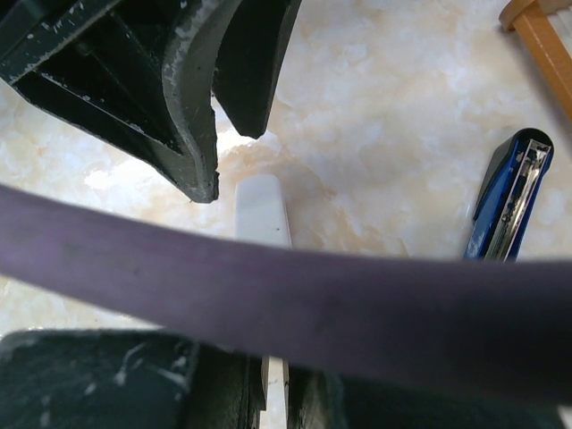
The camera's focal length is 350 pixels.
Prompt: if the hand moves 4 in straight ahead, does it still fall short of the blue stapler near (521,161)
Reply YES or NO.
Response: NO

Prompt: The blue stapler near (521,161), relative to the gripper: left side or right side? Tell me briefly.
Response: Aligning the TCP with the blue stapler near (521,161) requires a shift to the right.

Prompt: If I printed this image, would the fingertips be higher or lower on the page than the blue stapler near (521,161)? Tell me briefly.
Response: In the image, the fingertips appear lower than the blue stapler near (521,161).

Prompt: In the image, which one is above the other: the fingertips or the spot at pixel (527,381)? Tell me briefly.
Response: In the image, the fingertips are above the spot at pixel (527,381).

